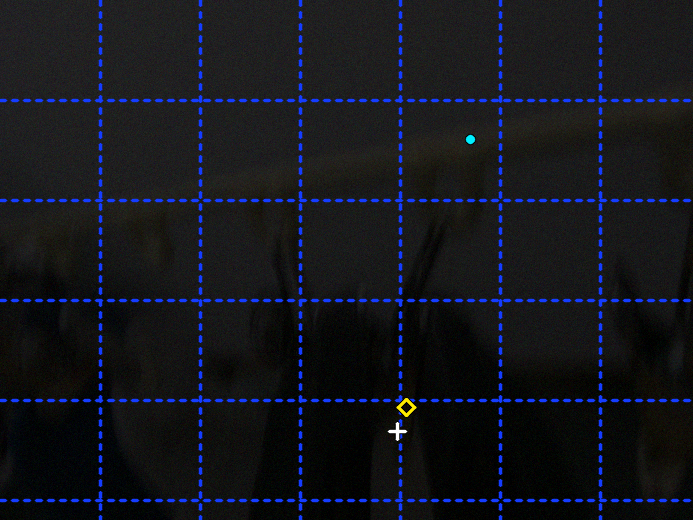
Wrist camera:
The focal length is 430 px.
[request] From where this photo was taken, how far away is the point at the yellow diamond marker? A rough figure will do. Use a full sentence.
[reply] The point at the yellow diamond marker appears at a camera distance of 4 inches.
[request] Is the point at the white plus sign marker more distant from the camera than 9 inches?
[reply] No.
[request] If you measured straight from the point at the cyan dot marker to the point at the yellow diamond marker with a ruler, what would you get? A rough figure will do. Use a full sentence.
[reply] The vector from the point at the cyan dot marker to the point at the yellow diamond marker has a length of 2 inches.
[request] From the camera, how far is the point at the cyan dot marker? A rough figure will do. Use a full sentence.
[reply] The camera is separated from the point at the cyan dot marker by 3 inches.
